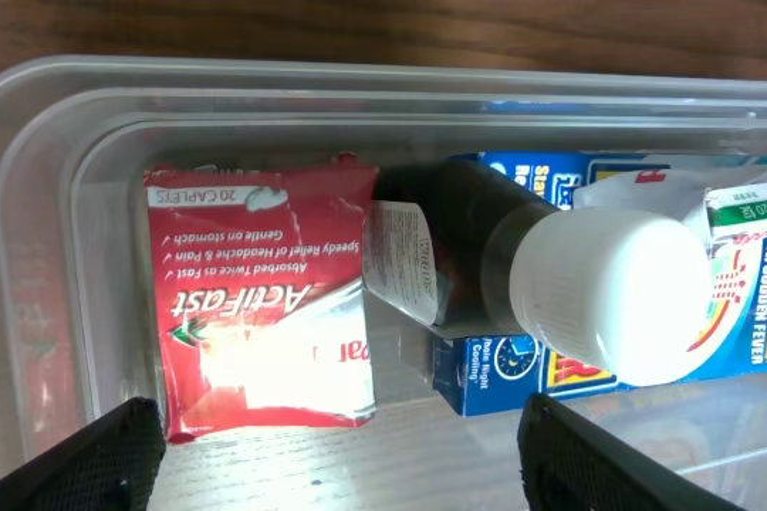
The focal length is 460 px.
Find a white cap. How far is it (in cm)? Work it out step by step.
Pixel: (611, 267)
Opposite edges: (600, 368), (619, 210)
Apparent size = √((619 - 600)² + (368 - 210)²) = 159 px
True size ≈ 2.9 cm
Distance from the camera = focal length × true size / apparent size = 460 × 2.9 / 159 = 8.4 cm
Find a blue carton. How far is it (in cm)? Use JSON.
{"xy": [490, 368], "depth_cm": 17.9}
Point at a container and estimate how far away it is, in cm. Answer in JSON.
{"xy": [61, 128], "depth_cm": 15.1}
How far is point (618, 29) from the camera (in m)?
0.20
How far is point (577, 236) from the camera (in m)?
0.09
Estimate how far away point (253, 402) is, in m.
0.14
